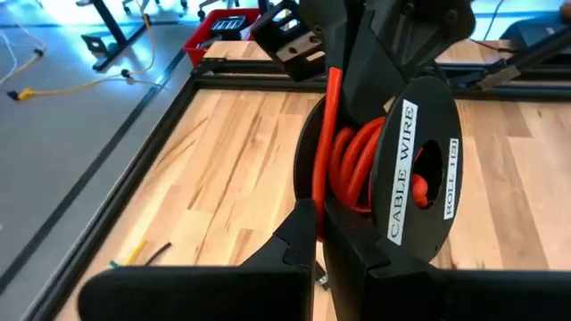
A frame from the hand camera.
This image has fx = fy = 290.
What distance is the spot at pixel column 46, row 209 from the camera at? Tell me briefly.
1.53 metres from the camera.
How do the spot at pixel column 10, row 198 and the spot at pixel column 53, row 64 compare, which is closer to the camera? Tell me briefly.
The spot at pixel column 10, row 198, it seems.
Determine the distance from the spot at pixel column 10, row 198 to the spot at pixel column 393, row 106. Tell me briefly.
Roughly 2.20 metres.
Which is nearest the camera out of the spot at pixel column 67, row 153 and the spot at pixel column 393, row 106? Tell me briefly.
The closer one is the spot at pixel column 393, row 106.
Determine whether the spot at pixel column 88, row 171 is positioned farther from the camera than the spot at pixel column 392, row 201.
Yes
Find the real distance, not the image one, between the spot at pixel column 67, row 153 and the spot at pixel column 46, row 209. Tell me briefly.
Roughly 0.40 metres in a straight line.
